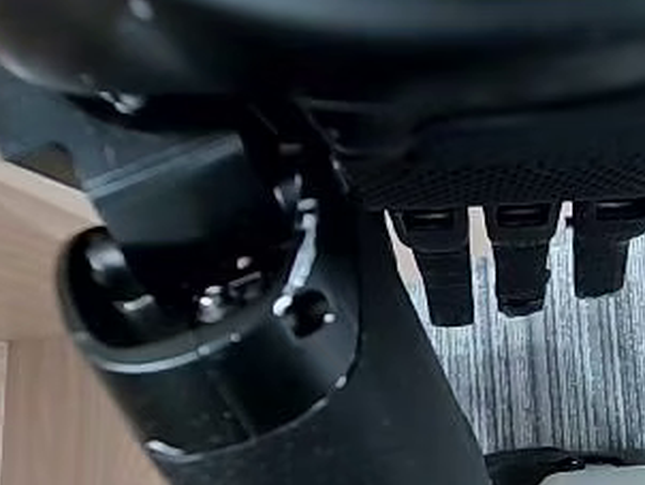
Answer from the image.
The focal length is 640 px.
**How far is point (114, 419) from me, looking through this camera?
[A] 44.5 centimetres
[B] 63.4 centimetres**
B

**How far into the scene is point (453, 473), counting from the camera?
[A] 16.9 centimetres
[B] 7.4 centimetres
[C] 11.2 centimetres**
B

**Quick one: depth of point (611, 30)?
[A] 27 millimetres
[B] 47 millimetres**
B

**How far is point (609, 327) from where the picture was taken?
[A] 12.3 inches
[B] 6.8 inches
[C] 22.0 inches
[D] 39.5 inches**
C

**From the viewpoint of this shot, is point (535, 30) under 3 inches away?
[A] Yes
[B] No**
A

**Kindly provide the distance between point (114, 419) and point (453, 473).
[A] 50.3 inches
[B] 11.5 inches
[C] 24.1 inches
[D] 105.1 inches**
C

